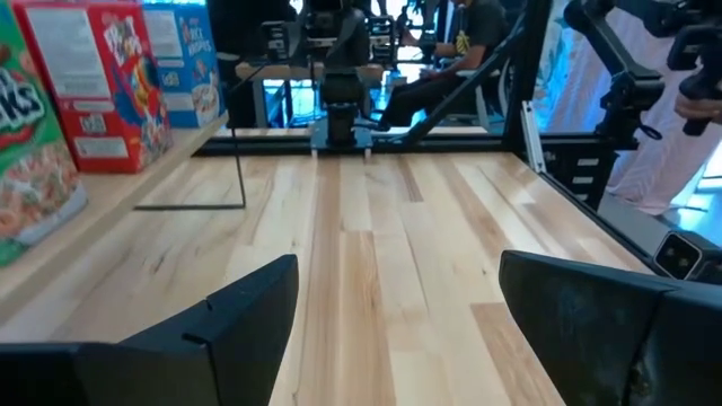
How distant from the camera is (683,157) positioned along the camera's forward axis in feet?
7.897

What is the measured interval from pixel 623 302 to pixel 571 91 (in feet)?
11.950

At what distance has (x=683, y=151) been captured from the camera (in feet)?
7.825

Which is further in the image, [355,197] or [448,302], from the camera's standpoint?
[355,197]

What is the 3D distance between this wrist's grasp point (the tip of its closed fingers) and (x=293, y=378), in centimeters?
23.6

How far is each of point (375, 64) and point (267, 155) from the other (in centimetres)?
33.7

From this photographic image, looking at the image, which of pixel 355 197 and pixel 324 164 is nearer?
pixel 355 197

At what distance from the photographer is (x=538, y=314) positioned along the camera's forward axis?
87mm

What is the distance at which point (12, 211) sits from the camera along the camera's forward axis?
0.189 meters

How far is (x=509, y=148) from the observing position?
788 mm

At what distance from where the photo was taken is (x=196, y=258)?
44.1 centimetres

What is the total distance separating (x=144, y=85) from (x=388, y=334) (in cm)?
30.4

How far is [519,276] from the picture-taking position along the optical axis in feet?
0.312

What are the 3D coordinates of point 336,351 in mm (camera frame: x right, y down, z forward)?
(-25, 129, 324)

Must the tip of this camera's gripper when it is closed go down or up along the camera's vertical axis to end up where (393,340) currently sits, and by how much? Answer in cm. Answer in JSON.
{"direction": "down", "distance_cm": 10.4}

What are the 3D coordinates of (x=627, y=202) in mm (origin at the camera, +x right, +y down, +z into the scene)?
(1908, -29, 2621)

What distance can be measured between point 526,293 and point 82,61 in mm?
308

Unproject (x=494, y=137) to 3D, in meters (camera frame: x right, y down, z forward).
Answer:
(0.289, -0.154, 0.811)

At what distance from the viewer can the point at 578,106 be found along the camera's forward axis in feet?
10.067

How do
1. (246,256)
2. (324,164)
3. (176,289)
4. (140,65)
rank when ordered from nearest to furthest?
(140,65), (176,289), (246,256), (324,164)

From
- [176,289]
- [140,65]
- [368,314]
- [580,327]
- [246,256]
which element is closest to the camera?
[580,327]

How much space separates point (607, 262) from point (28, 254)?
1.763 ft

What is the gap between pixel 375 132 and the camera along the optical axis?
83.3cm

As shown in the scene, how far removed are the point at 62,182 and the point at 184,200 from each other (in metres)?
0.370

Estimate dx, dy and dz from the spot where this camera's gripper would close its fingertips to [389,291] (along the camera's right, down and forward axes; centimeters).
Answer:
(1.7, 7.3, 28.5)

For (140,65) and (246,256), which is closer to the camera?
(140,65)

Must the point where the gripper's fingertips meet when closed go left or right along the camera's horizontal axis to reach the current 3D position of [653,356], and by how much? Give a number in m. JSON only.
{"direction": "right", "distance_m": 0.035}
